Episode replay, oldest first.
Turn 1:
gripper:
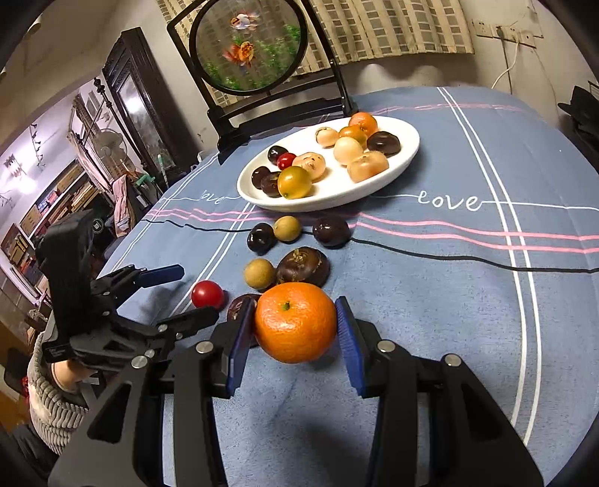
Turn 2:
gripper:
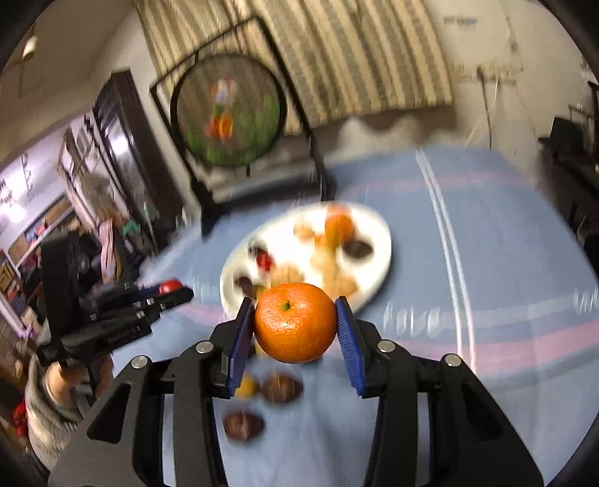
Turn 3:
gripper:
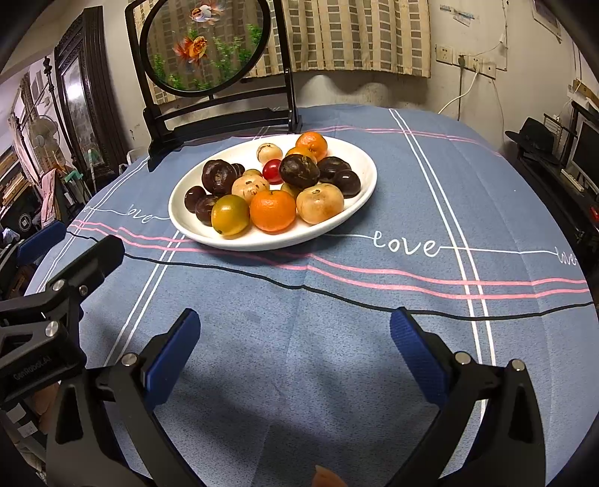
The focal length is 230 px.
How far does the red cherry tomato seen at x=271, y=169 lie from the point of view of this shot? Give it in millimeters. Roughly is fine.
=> ~277 millimeters
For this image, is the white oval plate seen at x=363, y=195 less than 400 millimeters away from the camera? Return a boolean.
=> true
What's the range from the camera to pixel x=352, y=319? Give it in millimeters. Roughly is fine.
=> ~157 millimeters
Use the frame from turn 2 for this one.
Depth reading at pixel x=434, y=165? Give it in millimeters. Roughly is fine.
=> ~416 millimeters
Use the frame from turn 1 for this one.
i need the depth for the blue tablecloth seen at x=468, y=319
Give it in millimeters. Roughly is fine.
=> ~109 millimeters
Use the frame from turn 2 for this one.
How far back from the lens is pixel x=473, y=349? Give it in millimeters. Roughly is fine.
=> ~151 millimeters
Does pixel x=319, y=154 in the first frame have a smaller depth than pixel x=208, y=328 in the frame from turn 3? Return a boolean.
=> false
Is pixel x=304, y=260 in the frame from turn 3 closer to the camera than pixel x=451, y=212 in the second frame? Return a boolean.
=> true
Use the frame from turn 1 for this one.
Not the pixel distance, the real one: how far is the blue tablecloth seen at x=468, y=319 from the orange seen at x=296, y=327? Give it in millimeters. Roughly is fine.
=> ~109 millimeters
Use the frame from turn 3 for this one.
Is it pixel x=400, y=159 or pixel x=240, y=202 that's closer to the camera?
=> pixel x=240, y=202
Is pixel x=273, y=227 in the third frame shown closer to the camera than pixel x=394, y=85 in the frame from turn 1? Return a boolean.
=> true
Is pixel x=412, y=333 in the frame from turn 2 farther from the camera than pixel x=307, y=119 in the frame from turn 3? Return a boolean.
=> false
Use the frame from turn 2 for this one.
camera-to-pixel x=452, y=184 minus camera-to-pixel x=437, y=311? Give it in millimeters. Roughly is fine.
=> ~142 millimeters
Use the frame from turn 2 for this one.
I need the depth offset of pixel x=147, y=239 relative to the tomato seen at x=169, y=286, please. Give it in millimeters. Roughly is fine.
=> ~1514 millimeters
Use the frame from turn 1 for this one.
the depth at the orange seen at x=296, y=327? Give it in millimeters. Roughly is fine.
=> ~99 millimeters
